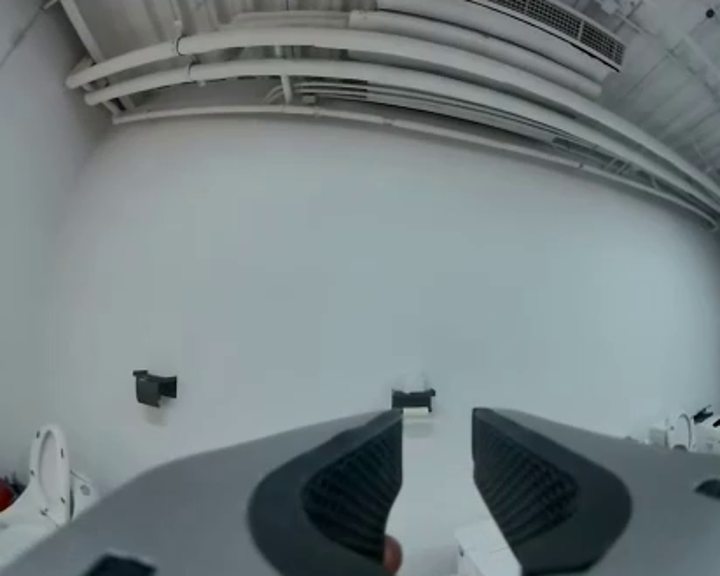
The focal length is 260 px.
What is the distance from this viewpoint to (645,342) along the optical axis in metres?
1.00

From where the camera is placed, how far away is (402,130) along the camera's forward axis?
1.34 m

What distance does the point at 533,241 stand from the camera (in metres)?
1.17

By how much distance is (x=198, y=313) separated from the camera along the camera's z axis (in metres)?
1.14

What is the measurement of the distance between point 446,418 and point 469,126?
5.319 feet

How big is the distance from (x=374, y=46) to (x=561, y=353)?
66.11 inches

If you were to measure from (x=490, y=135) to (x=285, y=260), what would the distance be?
1378 mm

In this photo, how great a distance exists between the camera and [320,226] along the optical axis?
120.9 cm

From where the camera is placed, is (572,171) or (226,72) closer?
(226,72)

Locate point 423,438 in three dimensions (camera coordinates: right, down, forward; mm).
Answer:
(236, 632, 985)

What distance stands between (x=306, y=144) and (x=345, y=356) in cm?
108.8

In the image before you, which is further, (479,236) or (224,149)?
(224,149)

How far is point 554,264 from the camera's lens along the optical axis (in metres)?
1.13

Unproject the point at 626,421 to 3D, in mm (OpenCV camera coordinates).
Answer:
(1444, 806, 904)

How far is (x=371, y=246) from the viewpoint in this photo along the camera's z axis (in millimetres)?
1179

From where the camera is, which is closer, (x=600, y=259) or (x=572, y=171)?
(x=600, y=259)

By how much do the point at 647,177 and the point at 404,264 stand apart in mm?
2065

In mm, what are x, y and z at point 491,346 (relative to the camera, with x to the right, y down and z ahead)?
(577, 270, 1056)

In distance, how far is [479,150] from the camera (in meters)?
1.30

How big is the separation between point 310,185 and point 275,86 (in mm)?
749

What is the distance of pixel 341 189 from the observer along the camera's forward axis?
4.106 ft
